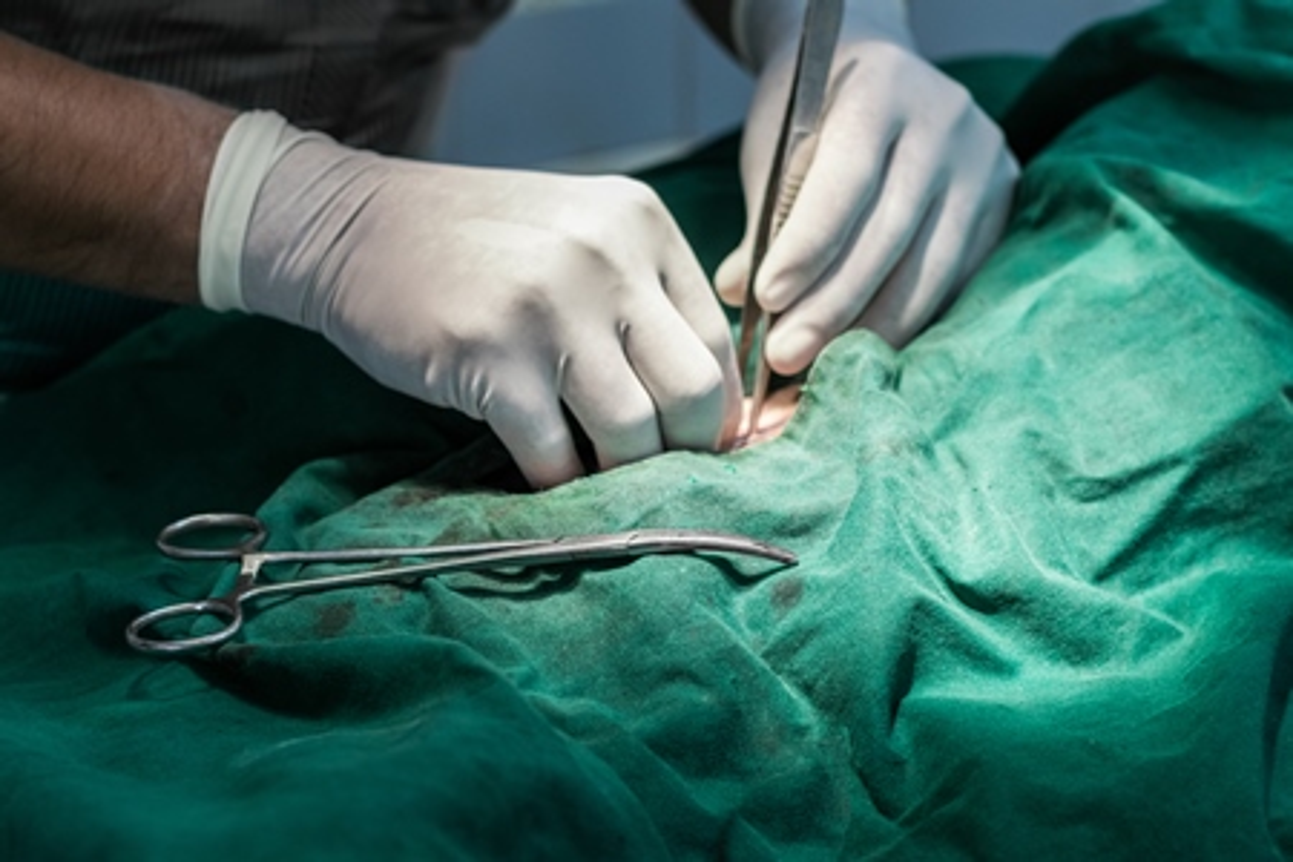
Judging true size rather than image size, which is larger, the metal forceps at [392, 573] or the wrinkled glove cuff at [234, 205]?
the metal forceps

